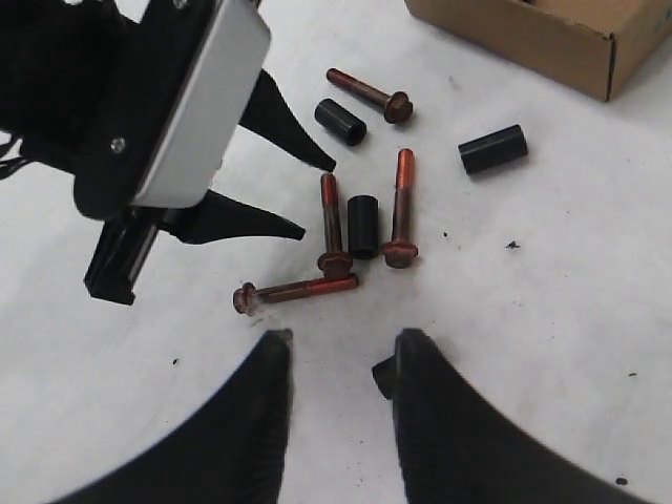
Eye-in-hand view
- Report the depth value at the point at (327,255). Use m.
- Approx. 0.284 m
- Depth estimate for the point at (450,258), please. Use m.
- Approx. 0.283 m
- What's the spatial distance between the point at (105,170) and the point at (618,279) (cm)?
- Approx. 22.9 cm
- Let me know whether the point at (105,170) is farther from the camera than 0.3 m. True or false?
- False
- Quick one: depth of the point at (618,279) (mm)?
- Approx. 250 mm
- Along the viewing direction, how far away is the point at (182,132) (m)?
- Approx. 0.151 m
